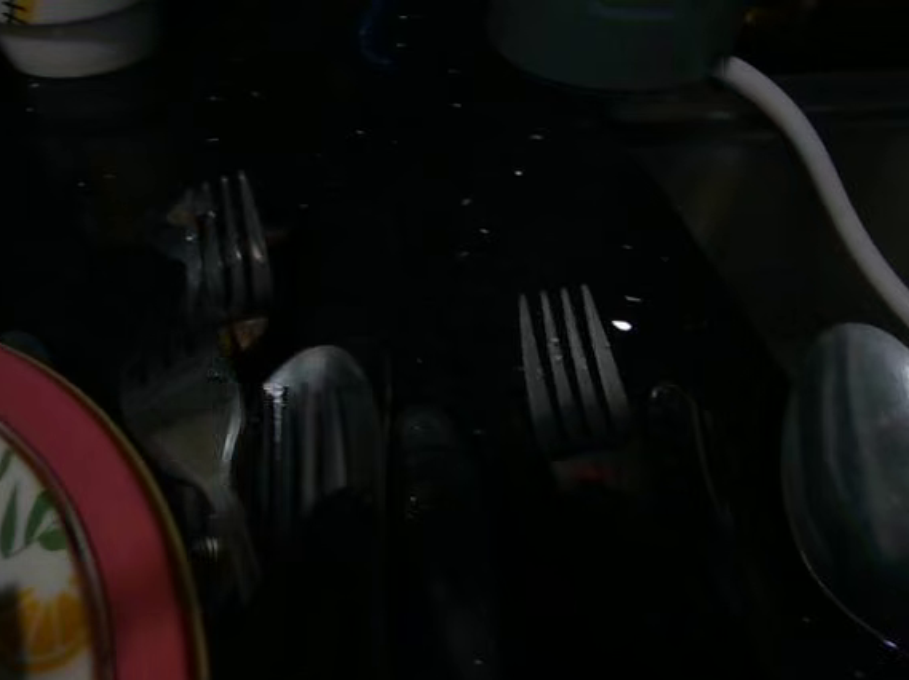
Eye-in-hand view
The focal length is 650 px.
Could you tell me the width of the fork at (579,406)?
A. 8.5 cm
B. 4.6 cm
C. 2.5 cm
C
How much distance separates the camera from the fork at (579,406)?
A. 16.1 cm
B. 7.7 cm
A
